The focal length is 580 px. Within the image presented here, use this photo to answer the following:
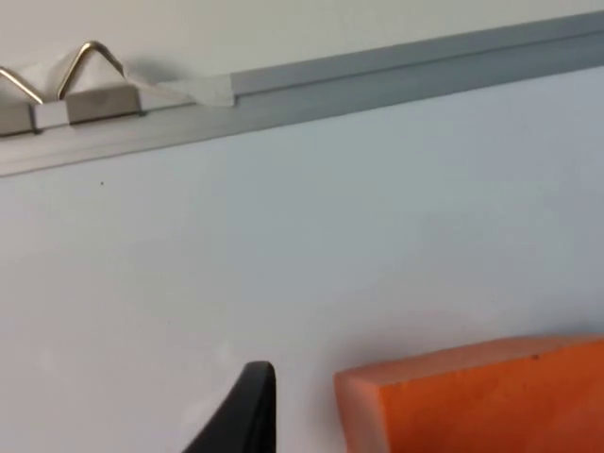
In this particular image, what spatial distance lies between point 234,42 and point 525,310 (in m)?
0.12

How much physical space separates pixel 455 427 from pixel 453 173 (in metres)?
0.09

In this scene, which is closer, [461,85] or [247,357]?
[247,357]

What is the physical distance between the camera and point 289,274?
0.16 meters

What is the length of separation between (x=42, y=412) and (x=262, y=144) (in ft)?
0.30

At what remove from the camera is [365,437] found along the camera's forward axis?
0.12 m

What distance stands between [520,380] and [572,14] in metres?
0.14

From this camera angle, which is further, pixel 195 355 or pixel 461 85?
pixel 461 85

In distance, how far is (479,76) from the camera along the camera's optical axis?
7.01 inches

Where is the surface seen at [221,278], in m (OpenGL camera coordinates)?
(-0.023, -0.011, -0.158)

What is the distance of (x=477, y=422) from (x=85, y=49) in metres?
0.14

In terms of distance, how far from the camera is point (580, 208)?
0.17 m

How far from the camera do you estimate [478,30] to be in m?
0.18

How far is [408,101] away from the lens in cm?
17.4

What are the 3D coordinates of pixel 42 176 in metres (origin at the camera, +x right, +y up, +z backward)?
(-0.071, 0.016, -0.158)

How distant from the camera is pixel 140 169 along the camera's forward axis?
6.33 inches

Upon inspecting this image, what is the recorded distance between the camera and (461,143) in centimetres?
17.3

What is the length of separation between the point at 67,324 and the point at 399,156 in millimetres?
102

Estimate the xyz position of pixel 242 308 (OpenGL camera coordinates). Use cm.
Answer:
(-1.7, -1.9, -15.7)

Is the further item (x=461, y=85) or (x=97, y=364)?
(x=461, y=85)

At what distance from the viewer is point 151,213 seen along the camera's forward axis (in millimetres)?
159
